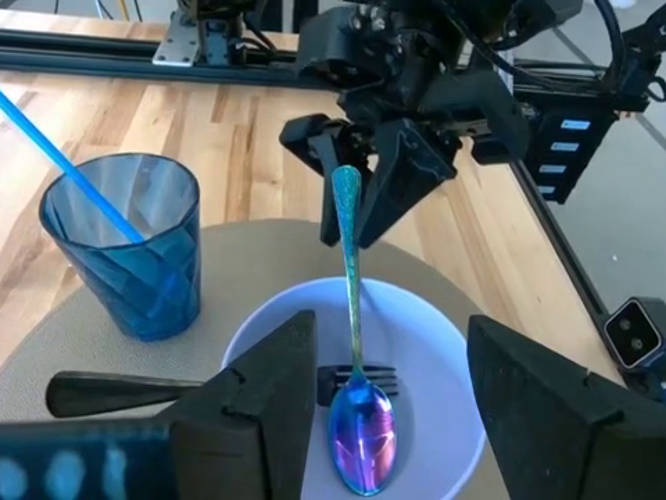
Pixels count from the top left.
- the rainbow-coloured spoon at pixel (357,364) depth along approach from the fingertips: 15.5 cm
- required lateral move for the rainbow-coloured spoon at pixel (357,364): left
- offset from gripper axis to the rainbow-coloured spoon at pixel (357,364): 1.1 cm left, then 11.3 cm down
